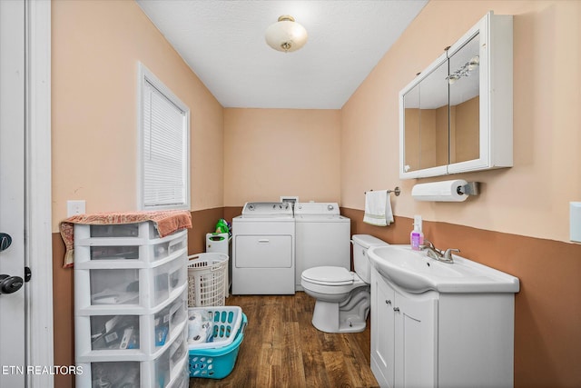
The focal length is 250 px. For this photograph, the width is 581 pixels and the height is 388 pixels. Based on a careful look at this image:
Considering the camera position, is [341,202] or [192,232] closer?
[192,232]

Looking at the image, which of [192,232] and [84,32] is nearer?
[84,32]

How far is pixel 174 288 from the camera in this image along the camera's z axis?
125 centimetres

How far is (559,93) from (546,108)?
6 centimetres

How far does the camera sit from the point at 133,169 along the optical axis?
1511 mm

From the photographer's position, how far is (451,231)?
4.36 feet

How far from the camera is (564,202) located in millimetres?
822

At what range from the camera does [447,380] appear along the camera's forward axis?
3.16ft

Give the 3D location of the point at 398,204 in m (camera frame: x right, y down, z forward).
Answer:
(0.83, 0.08, 1.88)

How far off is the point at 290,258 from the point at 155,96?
199 centimetres

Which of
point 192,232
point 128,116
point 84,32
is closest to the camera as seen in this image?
point 84,32

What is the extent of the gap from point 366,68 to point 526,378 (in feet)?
7.89

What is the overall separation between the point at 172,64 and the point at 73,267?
166cm

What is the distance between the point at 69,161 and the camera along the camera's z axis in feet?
3.49

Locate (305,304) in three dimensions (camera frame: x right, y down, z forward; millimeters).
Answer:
(155, 1146, 2537)

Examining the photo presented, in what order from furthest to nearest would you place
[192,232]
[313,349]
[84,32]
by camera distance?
1. [192,232]
2. [313,349]
3. [84,32]

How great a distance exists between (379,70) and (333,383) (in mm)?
2470

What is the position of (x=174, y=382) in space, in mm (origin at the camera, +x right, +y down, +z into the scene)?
(-570, 925, 1207)

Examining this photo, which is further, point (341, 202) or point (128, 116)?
point (341, 202)

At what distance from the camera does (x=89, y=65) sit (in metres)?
1.17

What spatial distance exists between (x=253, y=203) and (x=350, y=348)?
197 centimetres

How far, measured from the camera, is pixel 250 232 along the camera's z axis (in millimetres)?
2744

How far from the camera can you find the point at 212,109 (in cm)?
301
